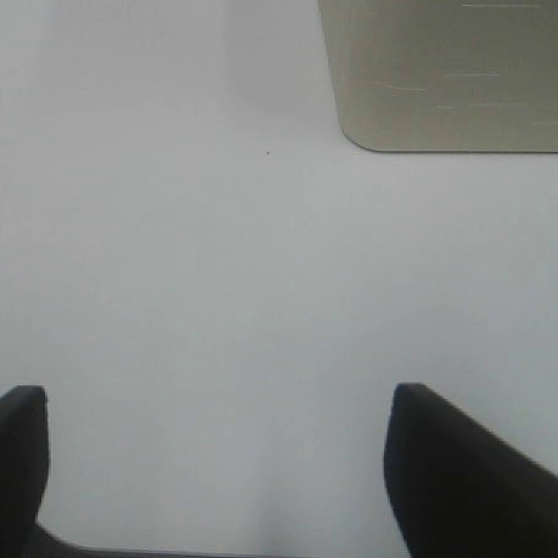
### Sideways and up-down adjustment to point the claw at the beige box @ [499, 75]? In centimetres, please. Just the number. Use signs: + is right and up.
(+18.4, +4.9)

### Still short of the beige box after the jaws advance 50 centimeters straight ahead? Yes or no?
No

